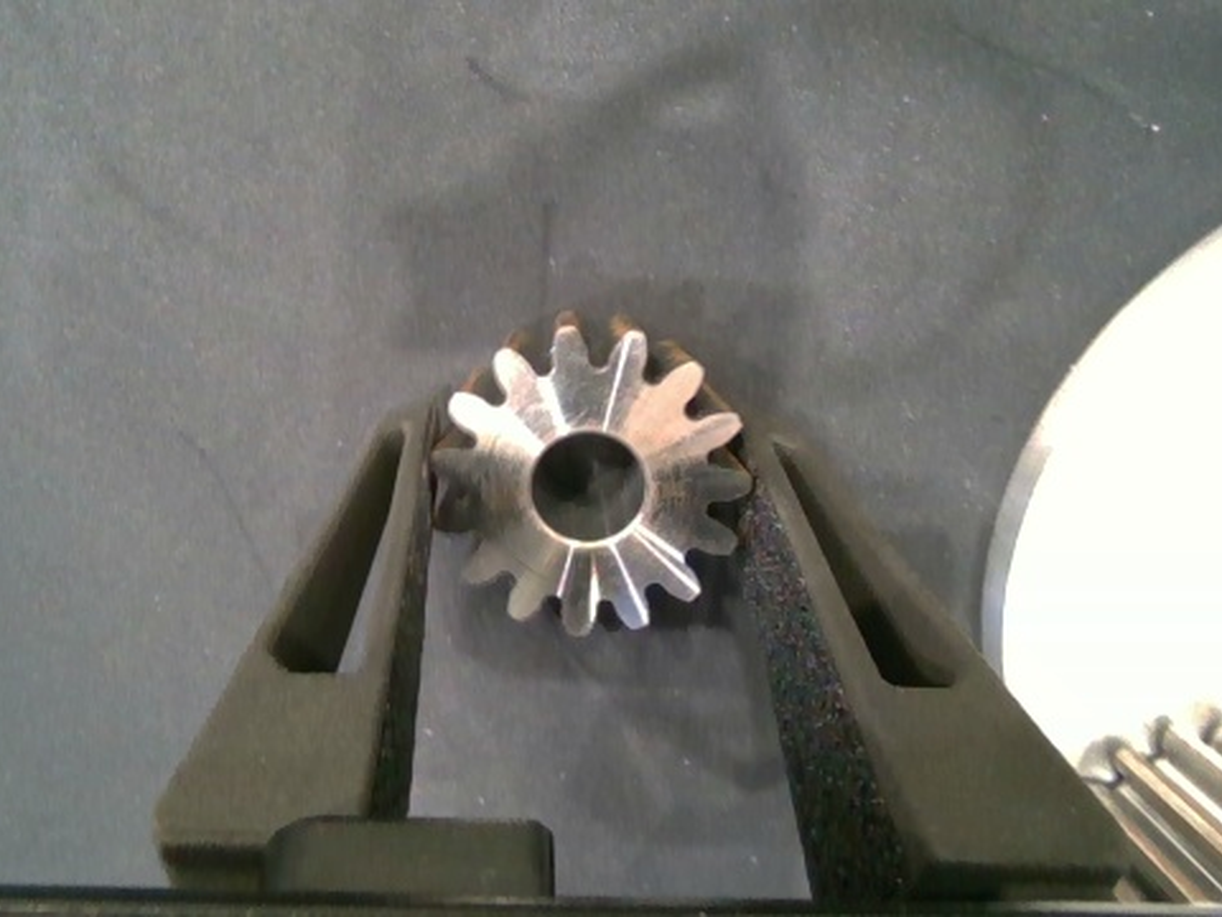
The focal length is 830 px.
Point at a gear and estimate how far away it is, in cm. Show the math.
Pixel: (589, 472)
Edge pixels: (555, 329), (637, 628)
Apparent size = sqrt((637 - 555)**2 + (628 - 329)**2) = 310 px
True size ~ 4.3 cm
Depth = focal length * true size / apparent size = 830 * 4.3 / 310 = 11.5 cm
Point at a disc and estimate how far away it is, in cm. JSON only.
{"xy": [1159, 538], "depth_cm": 12.3}
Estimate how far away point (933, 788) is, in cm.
6.8
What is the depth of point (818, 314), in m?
0.124
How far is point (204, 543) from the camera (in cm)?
14.0
